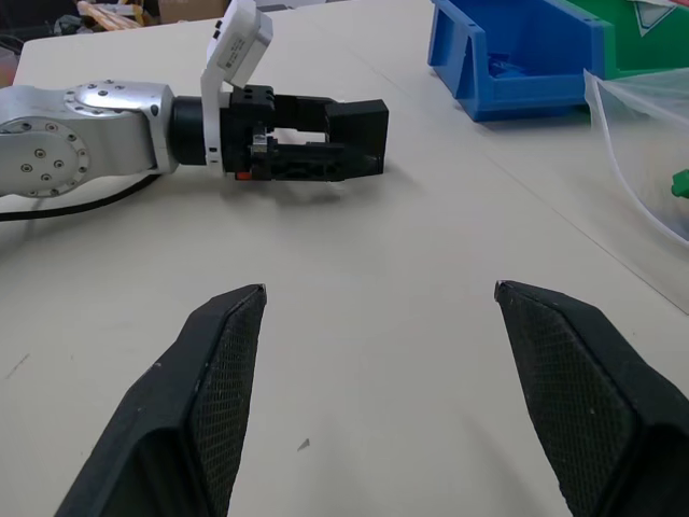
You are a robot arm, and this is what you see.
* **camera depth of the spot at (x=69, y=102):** 26.8 centimeters
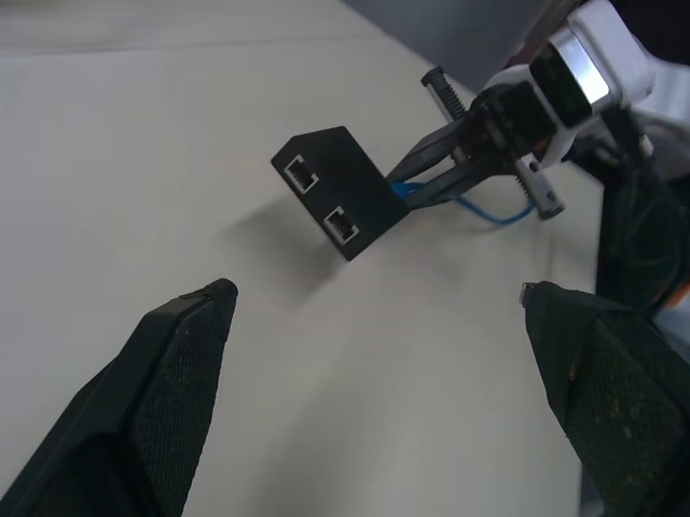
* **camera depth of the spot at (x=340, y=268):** 24.1 centimeters
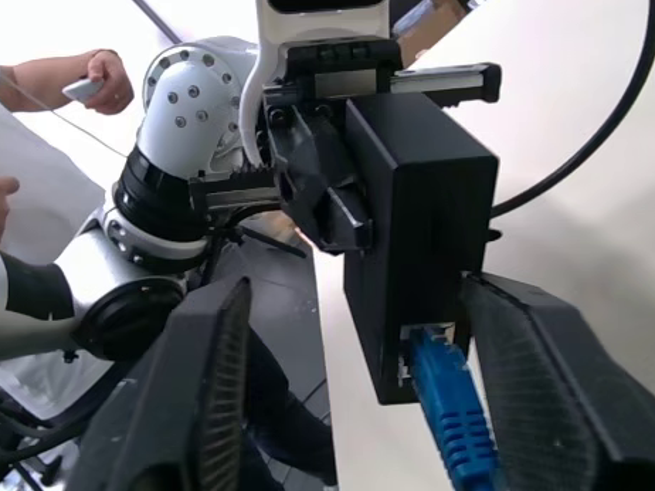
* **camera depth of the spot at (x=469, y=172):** 9.9 centimeters
